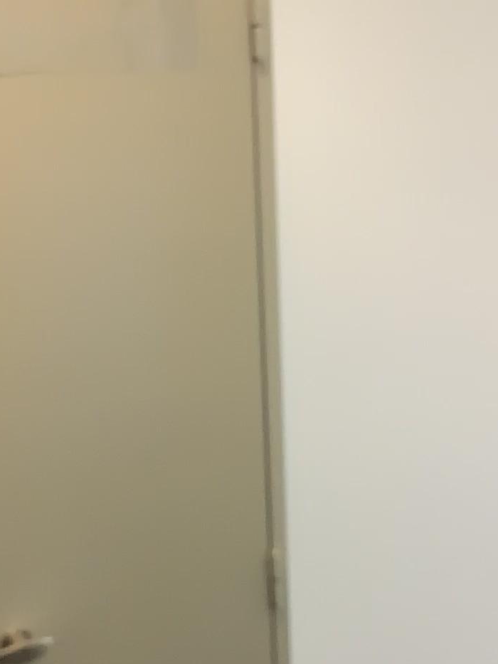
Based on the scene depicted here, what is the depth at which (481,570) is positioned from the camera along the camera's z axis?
2626mm

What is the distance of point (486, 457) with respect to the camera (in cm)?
259

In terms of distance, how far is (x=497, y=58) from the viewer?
2.46m

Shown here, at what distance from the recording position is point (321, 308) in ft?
7.57

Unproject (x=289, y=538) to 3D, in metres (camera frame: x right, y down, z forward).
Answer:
(0.08, 0.42, 2.33)

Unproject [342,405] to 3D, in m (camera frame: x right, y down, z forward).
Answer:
(0.19, 0.15, 2.36)

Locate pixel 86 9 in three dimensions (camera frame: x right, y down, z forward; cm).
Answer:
(-20, -40, 147)

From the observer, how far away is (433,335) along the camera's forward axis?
2463 mm

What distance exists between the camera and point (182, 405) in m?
1.61

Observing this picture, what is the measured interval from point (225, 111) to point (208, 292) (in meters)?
0.25

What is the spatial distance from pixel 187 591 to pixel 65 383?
0.37m

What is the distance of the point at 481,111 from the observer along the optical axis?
2.46 meters

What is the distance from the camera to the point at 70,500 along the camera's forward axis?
155 cm

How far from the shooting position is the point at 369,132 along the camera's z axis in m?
2.31
